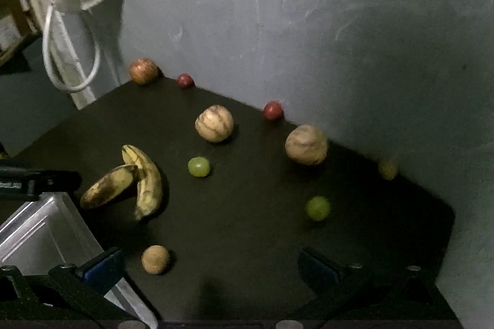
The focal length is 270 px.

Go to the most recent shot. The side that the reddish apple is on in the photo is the left.
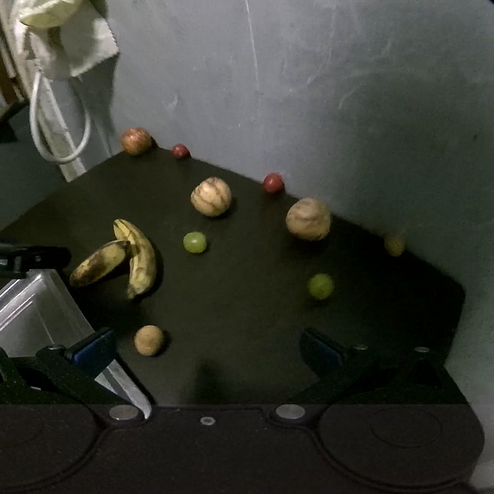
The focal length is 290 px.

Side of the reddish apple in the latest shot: left.
